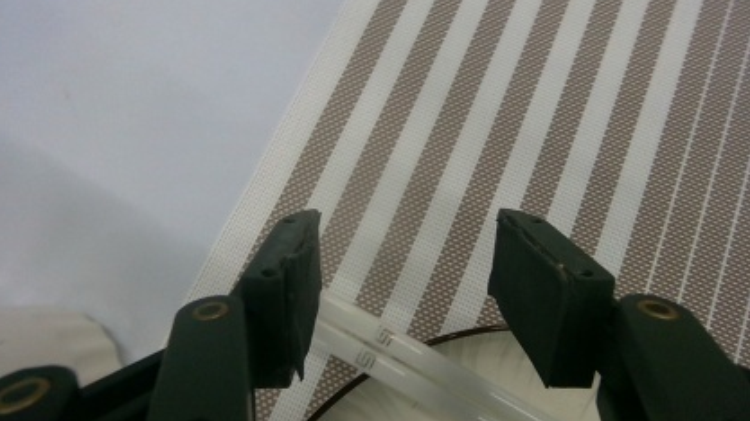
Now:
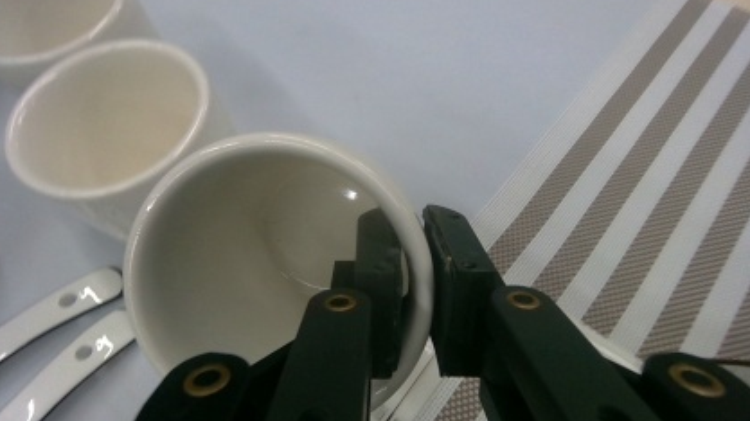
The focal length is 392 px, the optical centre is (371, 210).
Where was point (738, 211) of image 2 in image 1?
[507, 128]
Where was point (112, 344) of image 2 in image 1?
out of view
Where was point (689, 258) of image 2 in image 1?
[461, 196]
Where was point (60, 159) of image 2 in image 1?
out of view
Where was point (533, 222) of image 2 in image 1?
[297, 202]
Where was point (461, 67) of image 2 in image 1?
[192, 22]
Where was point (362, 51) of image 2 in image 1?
[63, 28]
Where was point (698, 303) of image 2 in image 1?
[470, 244]
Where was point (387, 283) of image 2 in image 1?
on the gripper
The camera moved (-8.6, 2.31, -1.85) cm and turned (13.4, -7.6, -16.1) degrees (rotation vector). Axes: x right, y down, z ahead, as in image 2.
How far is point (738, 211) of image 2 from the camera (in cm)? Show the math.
Match in image 1: (507, 128)
Lens distortion: small
Without the rotation = (507, 128) rotated by (-13.4, 7.6, 16.1) degrees = (572, 268)
Shift in x = 572 − 738 = -166 px
Pixels from centre = 572 − 371 = 201 px
Depth = (focal length × move right − pixels from centre × move ahead) / shift = (392 × (-8.6) − 201 × (-1.85)) / (-166) = (-3371.2 − (-371.85)) / (-166) = -2999.35 / (-166) = 18.1 cm
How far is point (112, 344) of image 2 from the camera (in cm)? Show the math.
Match in image 1: out of view, so can't triangulate
Estimated depth ≈ 15.1 cm
